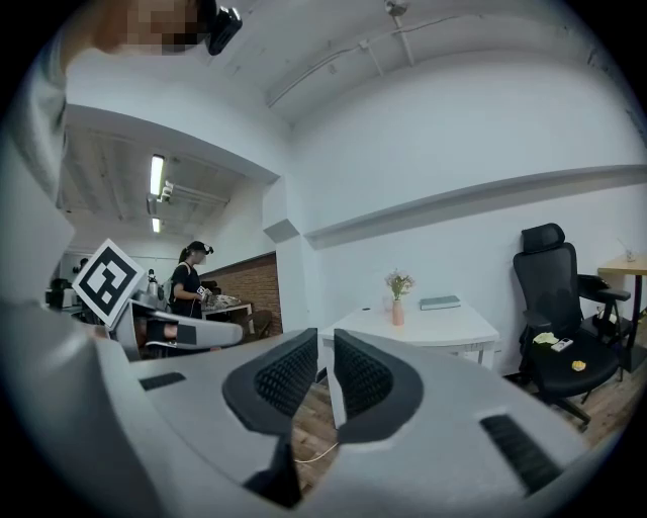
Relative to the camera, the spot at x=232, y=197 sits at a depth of 290 centimeters.
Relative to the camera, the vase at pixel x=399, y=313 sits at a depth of 70 centimeters.
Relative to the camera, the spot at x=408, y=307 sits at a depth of 98 centimeters.
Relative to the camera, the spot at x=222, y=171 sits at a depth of 251 centimeters.
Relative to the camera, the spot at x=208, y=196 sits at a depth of 290 centimeters.
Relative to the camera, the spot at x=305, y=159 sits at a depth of 158 centimeters.
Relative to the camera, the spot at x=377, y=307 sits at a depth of 115 centimeters.
